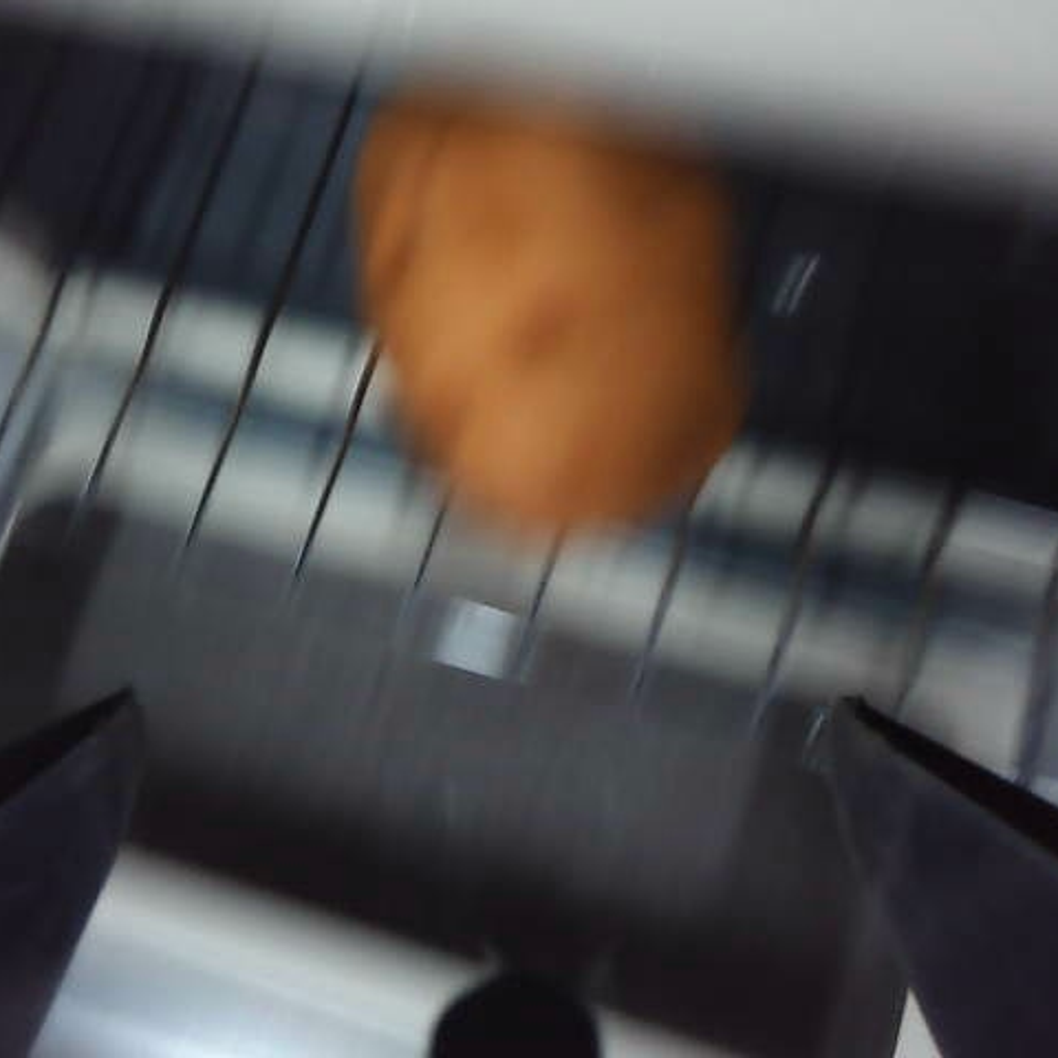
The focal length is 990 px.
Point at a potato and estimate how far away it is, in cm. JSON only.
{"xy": [552, 331], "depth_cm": 14.8}
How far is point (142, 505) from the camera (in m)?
0.280
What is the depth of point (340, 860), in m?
0.256
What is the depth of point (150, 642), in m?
0.272
